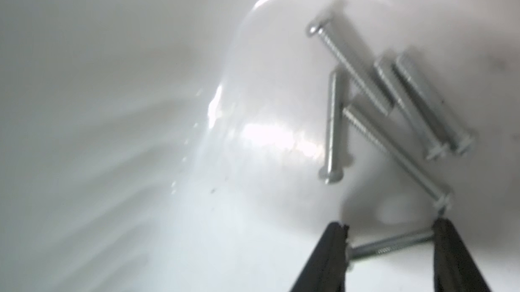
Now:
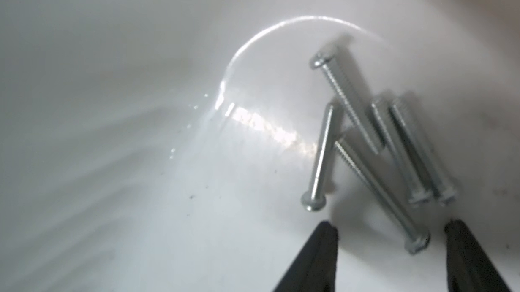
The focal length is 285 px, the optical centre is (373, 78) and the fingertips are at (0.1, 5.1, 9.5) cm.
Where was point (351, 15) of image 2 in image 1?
out of view
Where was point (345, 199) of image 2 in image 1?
[362, 168]
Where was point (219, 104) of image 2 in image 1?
[224, 89]
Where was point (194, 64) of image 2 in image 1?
[195, 52]
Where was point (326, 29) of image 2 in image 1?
out of view
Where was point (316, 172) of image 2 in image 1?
[329, 145]
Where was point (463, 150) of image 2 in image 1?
[474, 97]
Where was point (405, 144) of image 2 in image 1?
[414, 100]
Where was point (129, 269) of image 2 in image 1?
[163, 272]
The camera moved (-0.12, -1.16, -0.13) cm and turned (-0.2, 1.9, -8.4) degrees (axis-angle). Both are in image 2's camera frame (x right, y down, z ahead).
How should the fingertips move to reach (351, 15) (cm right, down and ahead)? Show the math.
Same point in image 1: out of view, so can't triangulate
Depth by eye ~ 8.1 cm
Right of the camera = (x - centre x) * depth / focal length = (351 - 373) * 8.1 / 285 = -0.6 cm
Down from the camera = (y - centre y) * depth / focal length = (15 - 78) * 8.1 / 285 = -1.8 cm
From the fingertips = (right, down, depth) - fingertips = (-0.6, -1.8, 8.1) - (0.1, 5.1, 9.5) = (-0.7, -6.9, -1.4) cm
Would closing now pinch that exact spot? no
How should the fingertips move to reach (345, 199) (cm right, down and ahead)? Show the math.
Same point in image 1: (362, 168)
Lens distortion: small
Without the rotation = (362, 168) rotated by (0.2, -1.9, 8.4) degrees = (340, 164)
Parallax in y = 164 - 199 = -35 px
Pixels from centre = 164 - 78 = 86 px
Depth = (focal length * move down - pixels from centre * move ahead) / parallax = (285 * (-1.16) - 86 * (-0.13)) / (-35) = (-330.6 - (-11.18)) / (-35) = -319.42 / (-35) = 9.1 cm
Right of the camera ~ -0.9 cm
Down from the camera ~ 3.6 cm
From the fingertips = (right, down, depth) - fingertips = (-0.9, 3.6, 9.1) - (0.1, 5.1, 9.5) = (-1.0, -1.5, -0.4) cm
Would closing now pinch that exact spot? maybe
